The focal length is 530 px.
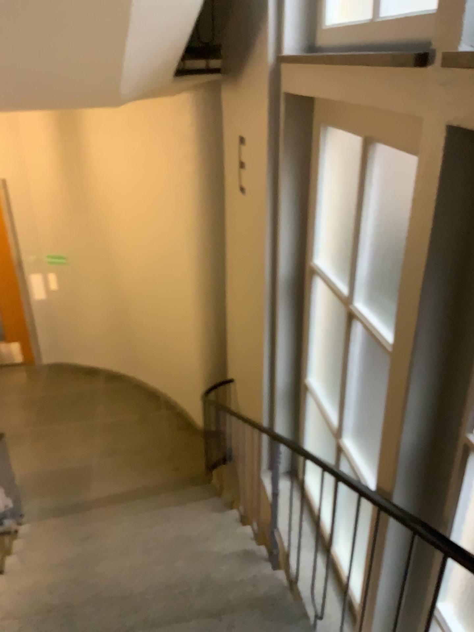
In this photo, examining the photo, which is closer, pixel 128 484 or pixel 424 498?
pixel 424 498

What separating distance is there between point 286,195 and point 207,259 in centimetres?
181

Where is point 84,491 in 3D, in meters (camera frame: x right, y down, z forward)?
(-1.34, 1.60, 4.70)

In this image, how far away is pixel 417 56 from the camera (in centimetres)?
150

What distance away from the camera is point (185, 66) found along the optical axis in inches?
156

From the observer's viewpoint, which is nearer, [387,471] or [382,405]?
[387,471]

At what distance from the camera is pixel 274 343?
11.9ft

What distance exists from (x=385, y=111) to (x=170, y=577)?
2661 millimetres

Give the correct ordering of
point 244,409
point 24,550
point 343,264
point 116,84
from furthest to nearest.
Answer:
point 244,409 → point 24,550 → point 116,84 → point 343,264

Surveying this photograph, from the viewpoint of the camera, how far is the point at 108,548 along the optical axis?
11.7 ft

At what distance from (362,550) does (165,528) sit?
1.99 metres

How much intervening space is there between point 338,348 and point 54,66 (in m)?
2.24

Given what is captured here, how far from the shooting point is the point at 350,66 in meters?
1.97

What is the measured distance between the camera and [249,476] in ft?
11.6

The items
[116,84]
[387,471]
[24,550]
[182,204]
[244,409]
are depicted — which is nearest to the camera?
[387,471]

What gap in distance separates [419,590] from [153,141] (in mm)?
4330

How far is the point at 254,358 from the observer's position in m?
4.30

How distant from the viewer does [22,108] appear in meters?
3.37

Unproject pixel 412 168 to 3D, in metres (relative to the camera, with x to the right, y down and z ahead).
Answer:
(0.71, -0.57, 2.15)

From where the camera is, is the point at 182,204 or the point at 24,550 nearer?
the point at 24,550

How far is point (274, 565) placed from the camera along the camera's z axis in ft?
10.1

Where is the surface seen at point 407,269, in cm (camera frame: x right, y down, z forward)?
(53, -12, 166)

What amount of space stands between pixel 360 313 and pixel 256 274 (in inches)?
57.9
